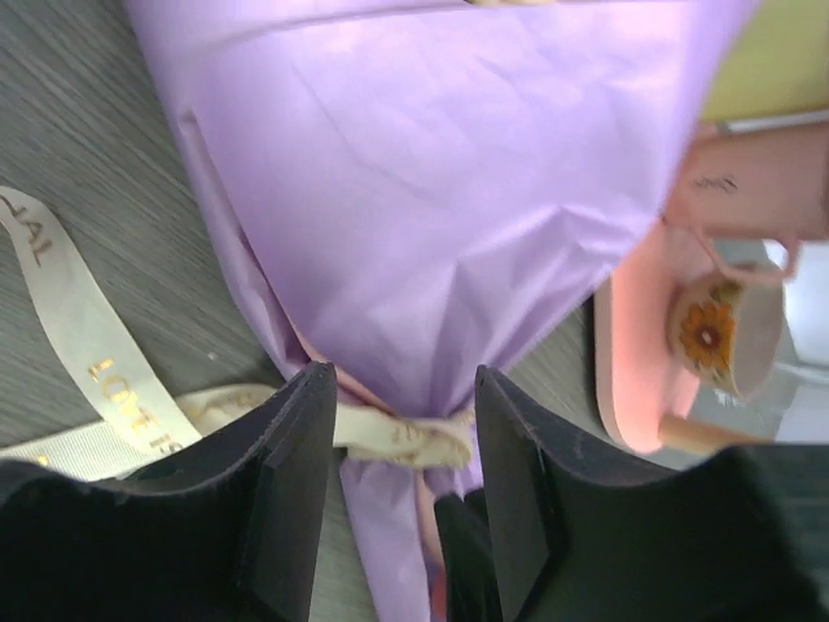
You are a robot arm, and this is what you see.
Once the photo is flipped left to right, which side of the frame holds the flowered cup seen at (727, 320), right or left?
left

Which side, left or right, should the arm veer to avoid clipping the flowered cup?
left

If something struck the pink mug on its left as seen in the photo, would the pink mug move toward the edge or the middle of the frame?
the edge

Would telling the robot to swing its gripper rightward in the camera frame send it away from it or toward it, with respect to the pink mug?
toward it

